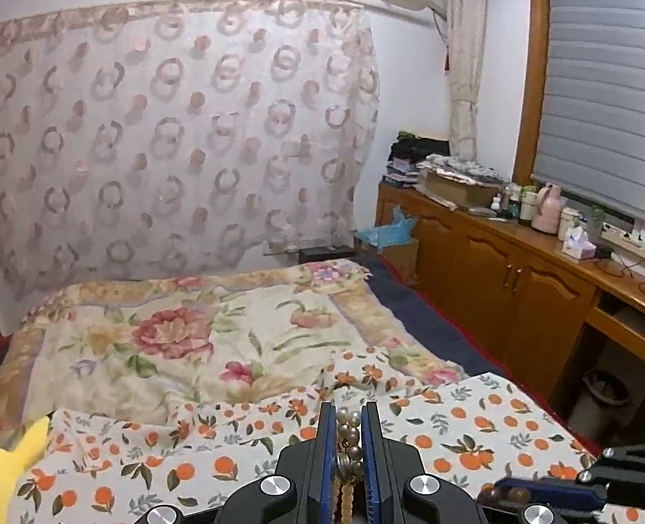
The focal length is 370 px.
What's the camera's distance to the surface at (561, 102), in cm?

153.9 cm

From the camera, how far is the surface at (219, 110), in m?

1.801 m

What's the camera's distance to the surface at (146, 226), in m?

1.842 m

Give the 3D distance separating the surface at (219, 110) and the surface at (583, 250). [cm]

185.1 cm

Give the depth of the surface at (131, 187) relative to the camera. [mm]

1739 mm

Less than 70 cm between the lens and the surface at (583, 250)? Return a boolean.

False

